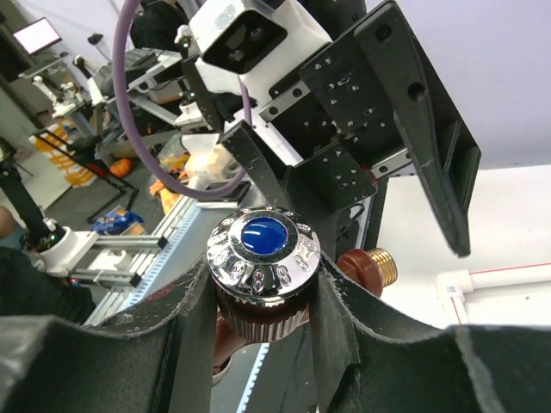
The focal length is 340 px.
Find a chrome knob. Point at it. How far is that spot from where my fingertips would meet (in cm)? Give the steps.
Where the fingertips would meet: pixel (267, 255), depth ≈ 14.9 cm
Chrome knob: pixel (263, 249), depth ≈ 11.5 cm
Ahead = object depth - fingertip depth = 11.5 - 14.9 = -3.4 cm
Right of the fingertips ≈ -0.1 cm
Down from the fingertips ≈ -0.6 cm
Distance = √(ahead² + right² + down²) = √((-3.4)² + (-0.1)² + (-0.6)²) = 3.5 cm
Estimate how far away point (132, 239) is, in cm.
92.7
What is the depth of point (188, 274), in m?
0.107
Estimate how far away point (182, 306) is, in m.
0.083
